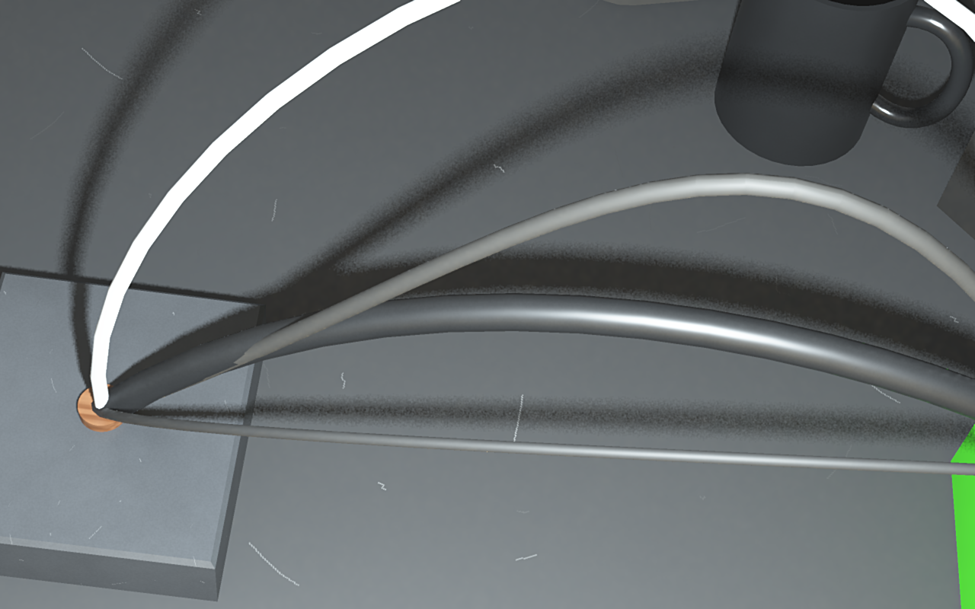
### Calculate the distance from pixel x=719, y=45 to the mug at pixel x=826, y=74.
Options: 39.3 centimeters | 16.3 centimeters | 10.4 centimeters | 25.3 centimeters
10.4 centimeters

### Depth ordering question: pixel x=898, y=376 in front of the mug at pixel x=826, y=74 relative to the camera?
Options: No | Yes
Yes

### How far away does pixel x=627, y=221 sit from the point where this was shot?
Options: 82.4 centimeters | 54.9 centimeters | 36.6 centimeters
82.4 centimeters

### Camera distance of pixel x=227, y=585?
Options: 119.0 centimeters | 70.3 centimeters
70.3 centimeters

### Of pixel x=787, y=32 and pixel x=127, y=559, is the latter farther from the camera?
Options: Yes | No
No

